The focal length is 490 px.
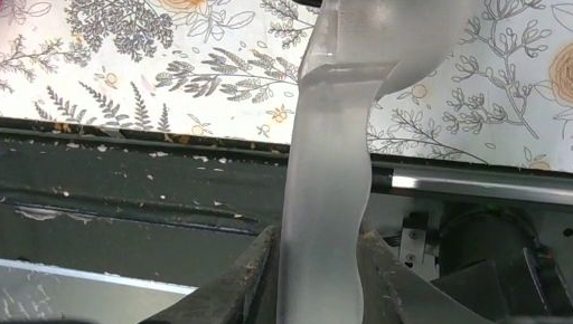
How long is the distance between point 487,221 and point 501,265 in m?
0.09

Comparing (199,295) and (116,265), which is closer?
(199,295)

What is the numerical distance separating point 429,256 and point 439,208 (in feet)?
0.12

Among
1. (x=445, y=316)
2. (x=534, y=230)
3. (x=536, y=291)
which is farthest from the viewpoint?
(x=534, y=230)

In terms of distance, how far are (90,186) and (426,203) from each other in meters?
0.27

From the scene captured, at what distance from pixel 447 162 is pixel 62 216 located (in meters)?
0.32

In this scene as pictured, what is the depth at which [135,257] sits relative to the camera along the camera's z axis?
419 mm

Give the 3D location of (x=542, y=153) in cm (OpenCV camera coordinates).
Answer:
(16.6, -0.5, 30.1)

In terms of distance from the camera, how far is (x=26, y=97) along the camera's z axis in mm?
391

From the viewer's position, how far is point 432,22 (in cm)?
12.4

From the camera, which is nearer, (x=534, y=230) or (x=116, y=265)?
(x=534, y=230)

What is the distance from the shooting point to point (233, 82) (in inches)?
13.36

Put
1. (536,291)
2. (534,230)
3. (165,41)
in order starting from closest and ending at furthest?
(536,291), (534,230), (165,41)

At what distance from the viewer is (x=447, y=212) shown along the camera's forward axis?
31.8cm

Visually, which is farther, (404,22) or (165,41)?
(165,41)

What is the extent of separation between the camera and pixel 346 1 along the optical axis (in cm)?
12.4

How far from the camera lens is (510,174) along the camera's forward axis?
1.025 feet

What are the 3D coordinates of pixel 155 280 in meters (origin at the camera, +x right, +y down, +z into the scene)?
(-0.113, 0.103, 0.424)

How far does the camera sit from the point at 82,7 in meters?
0.35

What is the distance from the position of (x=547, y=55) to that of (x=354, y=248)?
0.23 metres

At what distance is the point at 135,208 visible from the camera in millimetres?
401

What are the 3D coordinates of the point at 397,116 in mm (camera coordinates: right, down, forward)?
(74, -30, 318)

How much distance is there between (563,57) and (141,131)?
294mm
